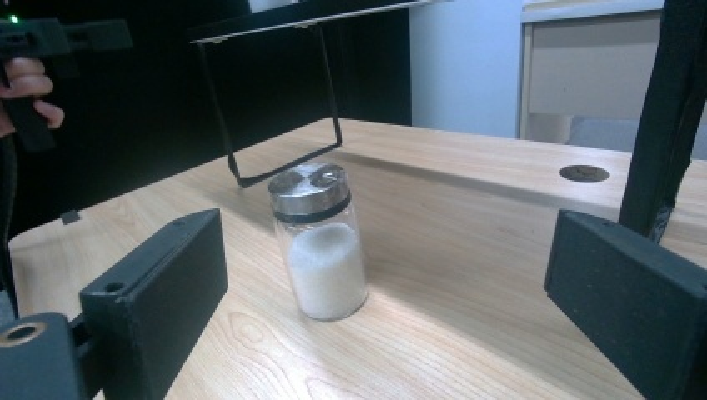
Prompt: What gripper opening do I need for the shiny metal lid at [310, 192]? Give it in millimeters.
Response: Close to 61 mm.

